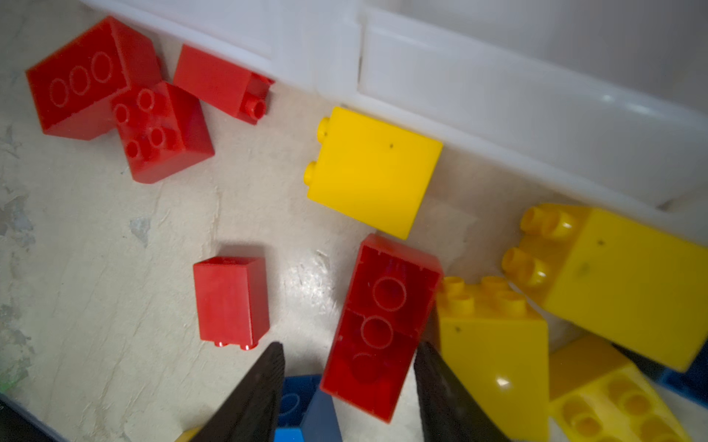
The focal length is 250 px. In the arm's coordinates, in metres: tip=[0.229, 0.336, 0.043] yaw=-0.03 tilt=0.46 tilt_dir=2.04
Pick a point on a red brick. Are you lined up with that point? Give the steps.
Red brick: pixel (382, 306)
Where the gripper would land: (356, 347)
Offset right in the image ~ 0.011 m
Offset up in the image ~ 0.019 m
Image right, in the arm's axes = (cos(yaw), sin(yaw)) = (cos(-0.03), sin(-0.03)) = (1.000, -0.030)
Image up, in the arm's axes = (-sin(yaw), cos(yaw)) = (0.030, 1.000)
Move = offset right * image right + offset up * image up = 0.011 * (1.000, -0.030) + 0.019 * (0.030, 1.000) = (0.012, 0.019) m
New position = tip + move = (0.229, 0.336) + (0.012, 0.019) = (0.241, 0.355) m
Distance to move = sqrt(0.012**2 + 0.019**2) = 0.022 m
Lined up (within 0.02 m)? 0.022 >= 0.02, so no
